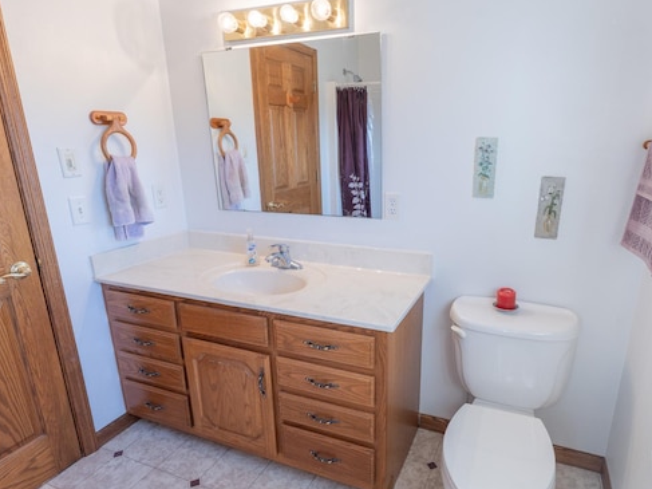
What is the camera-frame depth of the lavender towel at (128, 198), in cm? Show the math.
Opposite edges: (115, 155), (137, 238)
Physical size parallel to the image plane ≈ 37.9 cm
Size in the image = √((137 − 115)² + (238 − 155)²) = 86 px
Focal length ≈ 410 px
Depth = focal length × physical size ÷ size in the image = 410 × 37.9 ÷ 86 = 180.7 cm
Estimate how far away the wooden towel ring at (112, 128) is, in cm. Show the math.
Opposite edges: (92, 110), (110, 160)
Physical size parallel to the image plane ≈ 22.8 cm
Size in the image = √((110 − 92)² + (160 − 110)²) = 53 px
Depth = focal length × physical size ÷ size in the image = 410 × 22.8 ÷ 53 = 176.4 cm
